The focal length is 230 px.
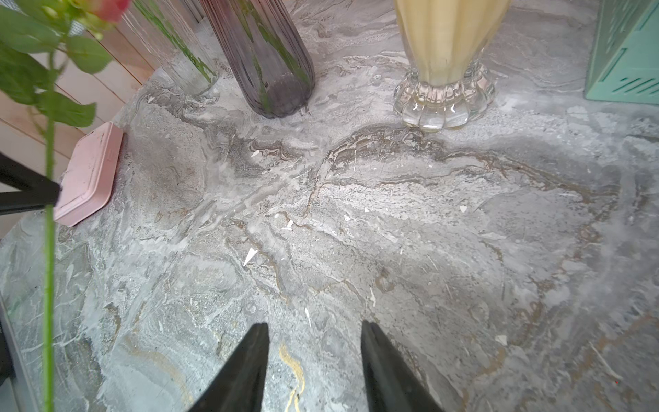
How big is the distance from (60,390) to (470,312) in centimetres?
40.0

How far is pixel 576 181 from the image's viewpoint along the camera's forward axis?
0.556 ft

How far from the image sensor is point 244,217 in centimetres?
26.4

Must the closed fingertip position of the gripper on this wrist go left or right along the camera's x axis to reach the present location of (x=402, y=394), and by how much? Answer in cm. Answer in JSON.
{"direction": "right", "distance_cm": 2.1}

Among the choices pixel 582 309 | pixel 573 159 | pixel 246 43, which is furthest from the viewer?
pixel 246 43

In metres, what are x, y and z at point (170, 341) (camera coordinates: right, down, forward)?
(-0.141, 0.126, 0.223)

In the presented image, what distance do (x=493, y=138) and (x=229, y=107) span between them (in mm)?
367

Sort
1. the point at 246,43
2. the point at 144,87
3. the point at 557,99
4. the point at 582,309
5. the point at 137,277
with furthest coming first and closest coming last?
1. the point at 144,87
2. the point at 137,277
3. the point at 246,43
4. the point at 557,99
5. the point at 582,309

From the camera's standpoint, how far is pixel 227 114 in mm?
380

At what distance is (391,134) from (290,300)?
0.185 m

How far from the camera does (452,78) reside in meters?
0.203

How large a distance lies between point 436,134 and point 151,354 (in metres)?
0.344

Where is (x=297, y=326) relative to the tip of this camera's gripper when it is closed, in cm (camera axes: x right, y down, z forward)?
(-1.6, 4.4, 9.5)

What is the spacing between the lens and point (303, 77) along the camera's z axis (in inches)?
11.97

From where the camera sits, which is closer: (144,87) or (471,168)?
(471,168)

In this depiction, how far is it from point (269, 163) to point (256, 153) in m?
0.030

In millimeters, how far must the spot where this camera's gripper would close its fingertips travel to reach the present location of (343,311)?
95

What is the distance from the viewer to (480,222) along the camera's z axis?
179 mm

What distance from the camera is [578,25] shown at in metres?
0.228

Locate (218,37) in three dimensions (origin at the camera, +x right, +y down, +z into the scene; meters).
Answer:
(-0.110, -0.173, 0.259)

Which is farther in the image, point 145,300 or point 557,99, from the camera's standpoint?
point 145,300

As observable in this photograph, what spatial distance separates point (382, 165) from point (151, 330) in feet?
0.930

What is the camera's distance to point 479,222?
7.05 inches

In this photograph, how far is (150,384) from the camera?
0.691 feet

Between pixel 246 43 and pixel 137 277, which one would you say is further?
pixel 137 277

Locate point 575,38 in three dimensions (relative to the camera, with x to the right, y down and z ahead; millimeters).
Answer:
(251, -147, 222)

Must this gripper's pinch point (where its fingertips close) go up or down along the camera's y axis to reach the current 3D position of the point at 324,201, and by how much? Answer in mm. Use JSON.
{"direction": "up", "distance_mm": 53}
